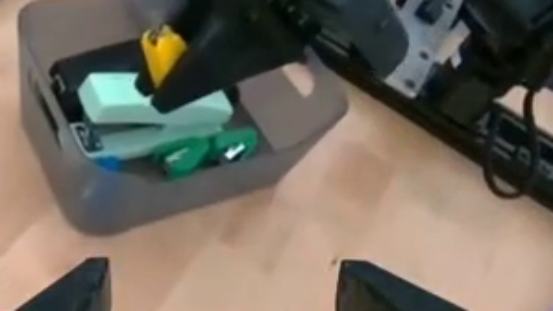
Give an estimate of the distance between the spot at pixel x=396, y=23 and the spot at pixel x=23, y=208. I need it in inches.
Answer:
About 9.5 inches apart.
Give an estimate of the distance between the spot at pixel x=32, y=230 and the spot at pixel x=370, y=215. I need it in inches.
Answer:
About 10.0 inches apart.
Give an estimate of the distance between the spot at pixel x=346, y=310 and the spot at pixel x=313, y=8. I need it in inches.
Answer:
About 6.9 inches apart.
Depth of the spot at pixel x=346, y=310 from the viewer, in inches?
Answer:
Somewhere near 4.1 inches.
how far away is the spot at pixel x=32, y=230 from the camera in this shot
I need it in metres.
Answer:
Approximately 0.348 metres.
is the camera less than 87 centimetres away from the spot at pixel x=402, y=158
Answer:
Yep.
